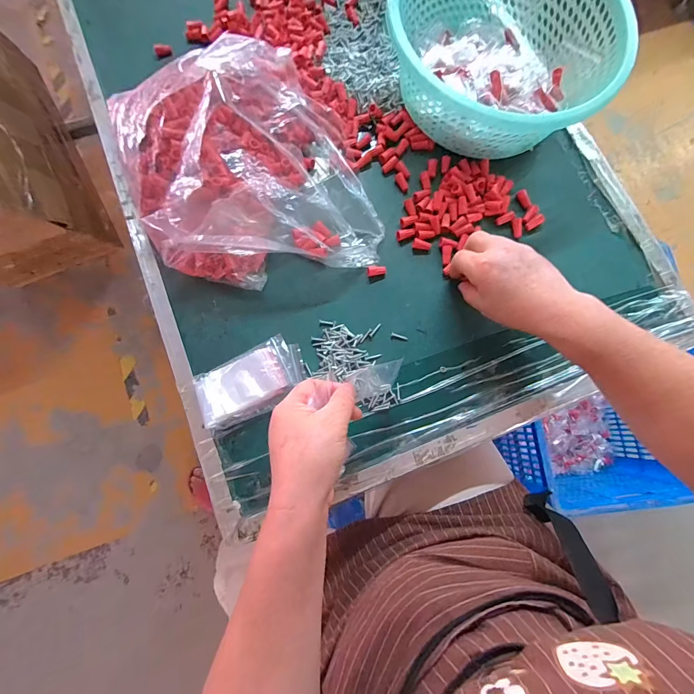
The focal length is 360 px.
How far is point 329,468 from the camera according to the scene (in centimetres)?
27.5

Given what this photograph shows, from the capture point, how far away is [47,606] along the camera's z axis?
39.45 inches

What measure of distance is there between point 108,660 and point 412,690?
1169mm

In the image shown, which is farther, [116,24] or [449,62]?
[116,24]

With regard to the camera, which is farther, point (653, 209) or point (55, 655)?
point (653, 209)

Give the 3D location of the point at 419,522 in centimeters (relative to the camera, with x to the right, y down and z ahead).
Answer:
(8.5, 20.5, 42.1)

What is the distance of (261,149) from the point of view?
0.455 m

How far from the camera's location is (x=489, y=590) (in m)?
0.305

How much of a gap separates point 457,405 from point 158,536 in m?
1.067

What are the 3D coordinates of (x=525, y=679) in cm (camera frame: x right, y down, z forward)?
(10.0, 18.5, 20.1)

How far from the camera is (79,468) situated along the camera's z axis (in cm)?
110.9

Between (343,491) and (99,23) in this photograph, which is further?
(99,23)

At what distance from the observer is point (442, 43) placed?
467mm

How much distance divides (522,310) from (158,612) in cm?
125.1

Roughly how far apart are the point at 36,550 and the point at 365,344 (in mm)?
1277

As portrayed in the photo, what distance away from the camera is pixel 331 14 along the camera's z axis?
52.9cm

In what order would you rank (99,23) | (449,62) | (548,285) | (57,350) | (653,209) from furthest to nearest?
(653,209)
(57,350)
(99,23)
(449,62)
(548,285)

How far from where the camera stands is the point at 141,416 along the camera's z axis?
1.153 meters

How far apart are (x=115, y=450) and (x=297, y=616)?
3.706 feet

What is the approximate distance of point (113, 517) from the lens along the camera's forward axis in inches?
42.78

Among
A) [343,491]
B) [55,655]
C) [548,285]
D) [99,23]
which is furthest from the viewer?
[55,655]

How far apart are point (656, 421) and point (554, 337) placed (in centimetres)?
10.1

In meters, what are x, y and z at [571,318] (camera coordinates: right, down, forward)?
(0.201, -0.025, 0.322)
